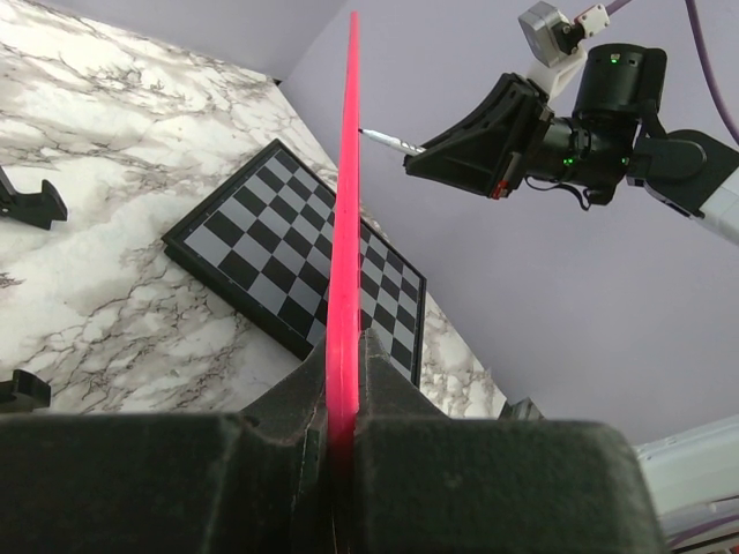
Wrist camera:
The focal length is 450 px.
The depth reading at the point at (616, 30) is 62.6 cm.
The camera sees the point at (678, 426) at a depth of 68.8 cm.
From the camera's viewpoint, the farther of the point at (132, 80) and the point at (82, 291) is the point at (132, 80).
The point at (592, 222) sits 68.7 cm from the camera.
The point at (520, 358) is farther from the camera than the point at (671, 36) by 17.1 cm.
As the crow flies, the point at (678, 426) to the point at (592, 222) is 34.1 cm.
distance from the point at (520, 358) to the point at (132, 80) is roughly 69.2 cm
